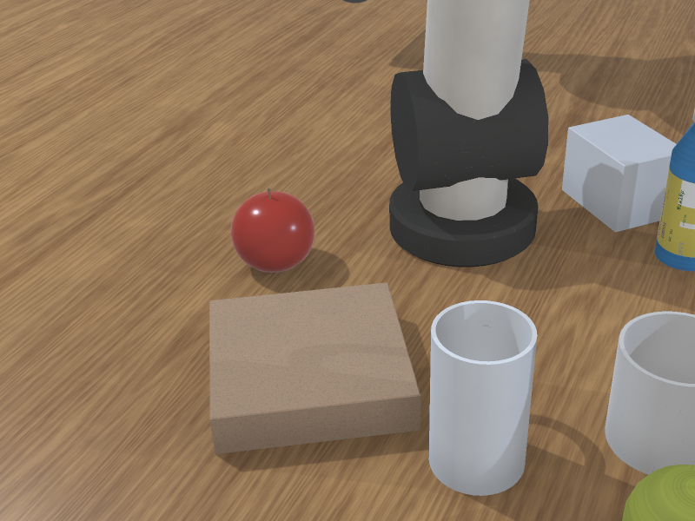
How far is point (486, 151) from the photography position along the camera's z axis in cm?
81.6

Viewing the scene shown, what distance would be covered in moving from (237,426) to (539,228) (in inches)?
15.77

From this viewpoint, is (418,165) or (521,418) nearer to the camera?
(521,418)

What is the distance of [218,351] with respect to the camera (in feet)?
2.35

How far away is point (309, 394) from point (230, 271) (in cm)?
23.6

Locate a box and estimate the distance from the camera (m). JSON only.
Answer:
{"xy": [618, 170], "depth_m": 0.878}

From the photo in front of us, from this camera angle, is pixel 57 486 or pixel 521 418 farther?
pixel 57 486

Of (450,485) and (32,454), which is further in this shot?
(32,454)

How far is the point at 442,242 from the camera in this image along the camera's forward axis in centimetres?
85.2

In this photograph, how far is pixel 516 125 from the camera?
812 millimetres

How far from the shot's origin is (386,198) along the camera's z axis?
0.98 metres

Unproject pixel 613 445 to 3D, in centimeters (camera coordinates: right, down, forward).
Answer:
(18.9, 13.1, 65.8)

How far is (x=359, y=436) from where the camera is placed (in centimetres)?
68.0

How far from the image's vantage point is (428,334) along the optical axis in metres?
0.78

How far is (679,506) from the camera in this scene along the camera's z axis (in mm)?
528

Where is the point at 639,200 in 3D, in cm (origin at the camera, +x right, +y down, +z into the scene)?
(28.2, -5.8, 89.6)

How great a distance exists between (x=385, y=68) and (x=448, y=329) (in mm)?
735

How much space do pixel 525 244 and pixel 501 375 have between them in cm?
32.2
